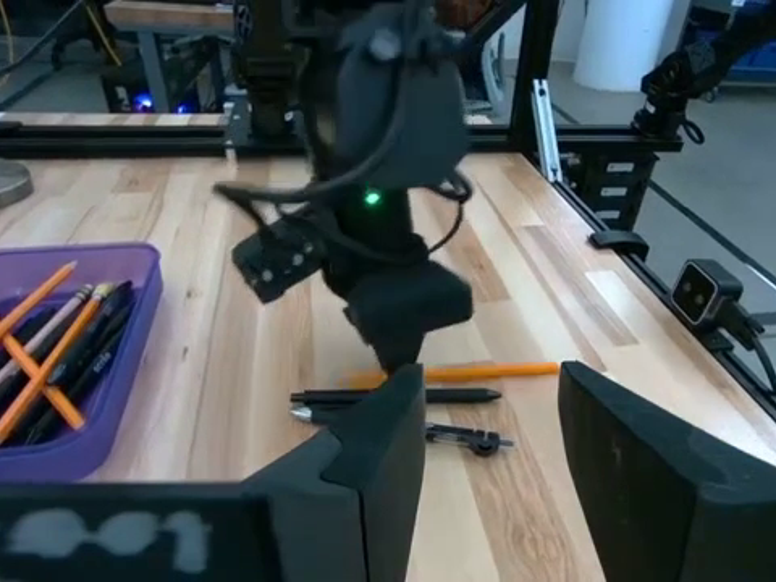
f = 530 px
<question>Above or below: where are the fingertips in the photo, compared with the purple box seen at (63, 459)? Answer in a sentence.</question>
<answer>The fingertips appear above the purple box seen at (63, 459) in the photo.</answer>
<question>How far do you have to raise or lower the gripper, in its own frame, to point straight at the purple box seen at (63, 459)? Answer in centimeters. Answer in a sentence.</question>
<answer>The up/down move of the end effector in its own frame that lines it up with the purple box seen at (63, 459) is 12.2 centimeters down.</answer>
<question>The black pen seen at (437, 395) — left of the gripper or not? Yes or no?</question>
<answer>Yes.</answer>
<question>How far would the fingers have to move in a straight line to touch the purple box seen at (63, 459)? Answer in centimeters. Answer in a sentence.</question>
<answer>Measured at the fingertips, my distance to the purple box seen at (63, 459) is 28.4 centimeters.</answer>
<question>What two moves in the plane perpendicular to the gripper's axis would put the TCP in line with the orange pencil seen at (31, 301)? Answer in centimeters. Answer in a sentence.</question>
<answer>To center the orange pencil seen at (31, 301) on the tool axis, the gripper moves 31.7 centimeters to the left and 7.7 centimeters down.</answer>
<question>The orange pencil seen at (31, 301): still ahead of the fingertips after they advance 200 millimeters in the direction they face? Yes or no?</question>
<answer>Yes.</answer>
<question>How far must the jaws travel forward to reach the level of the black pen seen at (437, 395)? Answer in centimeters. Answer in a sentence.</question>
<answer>Looking down the gripper's axis, the fingertips are behind the black pen seen at (437, 395) by 22.4 centimeters.</answer>
